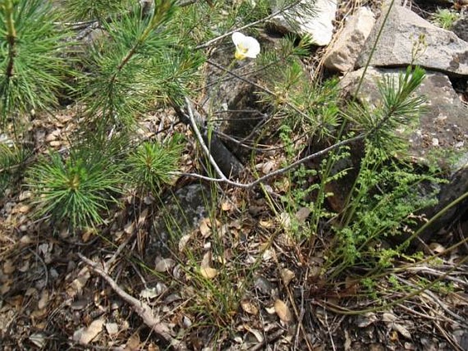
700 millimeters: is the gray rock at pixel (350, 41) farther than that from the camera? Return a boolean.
true
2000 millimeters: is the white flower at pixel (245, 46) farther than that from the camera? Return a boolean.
false
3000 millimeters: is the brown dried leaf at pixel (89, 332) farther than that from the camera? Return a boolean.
false
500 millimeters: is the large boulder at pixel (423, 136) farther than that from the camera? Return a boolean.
true
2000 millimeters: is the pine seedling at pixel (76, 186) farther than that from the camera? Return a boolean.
false
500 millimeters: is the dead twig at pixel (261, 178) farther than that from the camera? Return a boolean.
true
